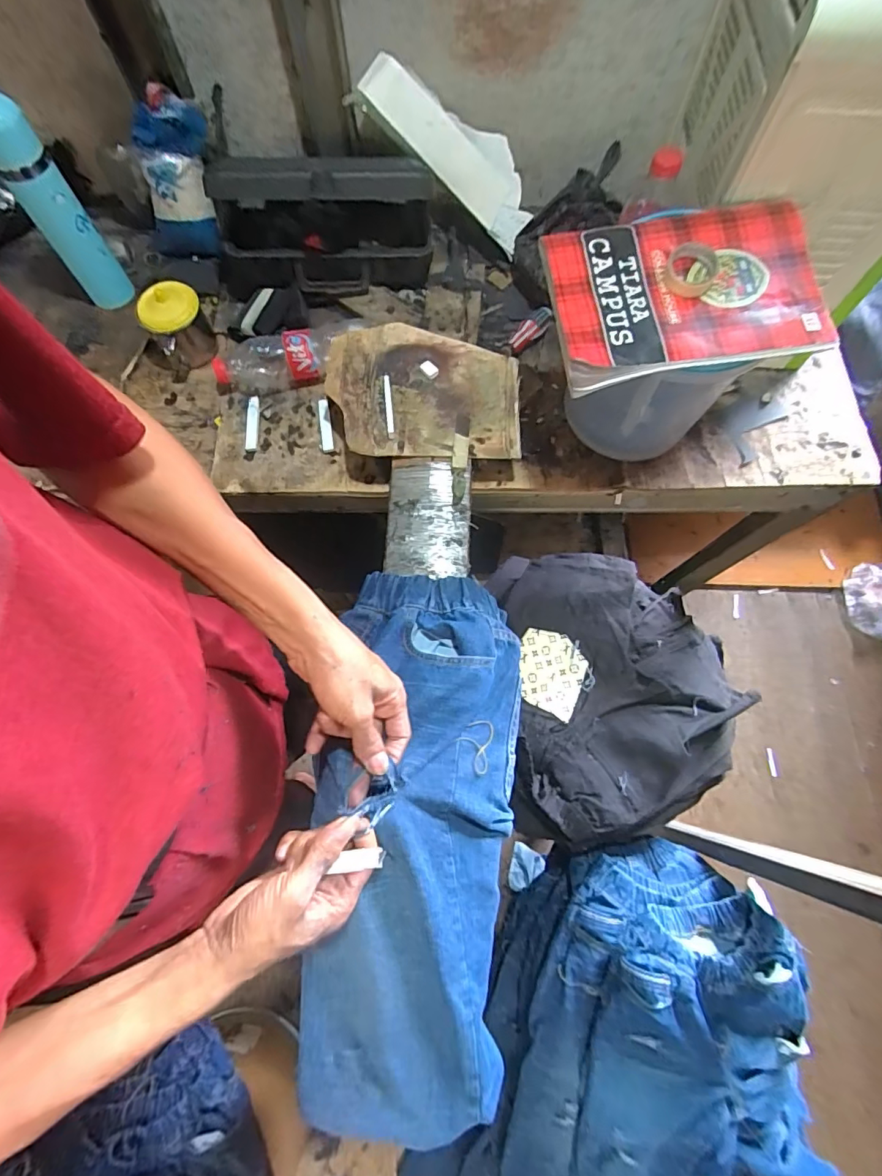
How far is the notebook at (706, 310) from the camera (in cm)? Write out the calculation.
Edges: (555, 321), (815, 273)
True size: about 25.3 cm
Size in pixels = sqrt((815 - 555)^2 + (321 - 273)^2) = 264 px
Focal length: about 480 px
Depth = focal length * true size / size in pixels = 480 * 25.3 / 264 = 46.0 cm
